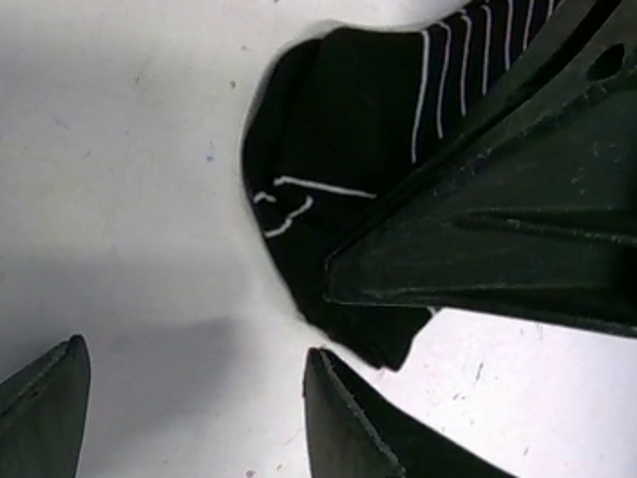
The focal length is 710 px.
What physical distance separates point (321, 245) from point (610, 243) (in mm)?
68

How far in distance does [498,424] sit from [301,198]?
0.549 ft

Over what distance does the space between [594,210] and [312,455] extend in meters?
0.09

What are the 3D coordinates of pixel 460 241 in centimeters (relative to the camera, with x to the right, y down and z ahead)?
(3.4, 0.1, 17.8)

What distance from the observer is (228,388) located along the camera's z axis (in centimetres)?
18.4

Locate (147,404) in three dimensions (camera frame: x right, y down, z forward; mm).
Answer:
(-41, 40, 165)

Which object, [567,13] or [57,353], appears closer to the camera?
[57,353]

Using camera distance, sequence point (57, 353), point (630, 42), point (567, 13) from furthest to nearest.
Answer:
point (567, 13) → point (630, 42) → point (57, 353)

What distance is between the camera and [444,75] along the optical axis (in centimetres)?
20.8

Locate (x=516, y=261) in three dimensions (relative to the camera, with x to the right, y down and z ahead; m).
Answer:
(0.048, 0.006, 0.181)

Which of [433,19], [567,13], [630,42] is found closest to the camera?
[630,42]

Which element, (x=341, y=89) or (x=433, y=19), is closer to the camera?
(x=341, y=89)

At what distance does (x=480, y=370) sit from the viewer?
0.914 feet

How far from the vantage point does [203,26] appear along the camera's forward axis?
0.504 ft

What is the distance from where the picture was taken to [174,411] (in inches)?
6.77

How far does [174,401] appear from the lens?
0.17 meters

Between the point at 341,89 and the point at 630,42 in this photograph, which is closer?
the point at 630,42

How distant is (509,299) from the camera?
0.18 meters

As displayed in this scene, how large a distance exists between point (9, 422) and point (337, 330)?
0.12 metres

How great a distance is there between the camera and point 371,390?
0.386ft

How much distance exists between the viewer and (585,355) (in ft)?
1.14

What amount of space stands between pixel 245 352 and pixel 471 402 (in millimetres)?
127
